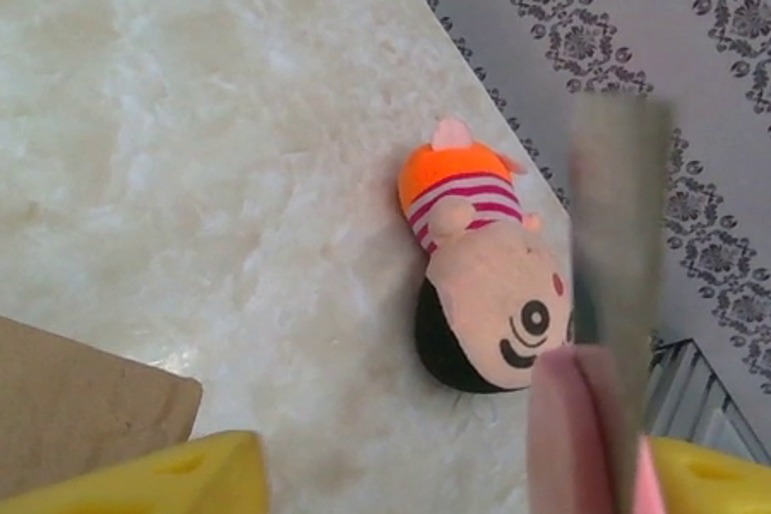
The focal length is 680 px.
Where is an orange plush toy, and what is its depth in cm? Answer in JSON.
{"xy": [494, 305], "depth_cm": 40.0}
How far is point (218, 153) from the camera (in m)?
0.407
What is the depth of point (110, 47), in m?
0.386
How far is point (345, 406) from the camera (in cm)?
40.3
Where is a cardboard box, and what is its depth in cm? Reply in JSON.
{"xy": [14, 408], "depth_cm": 15.6}
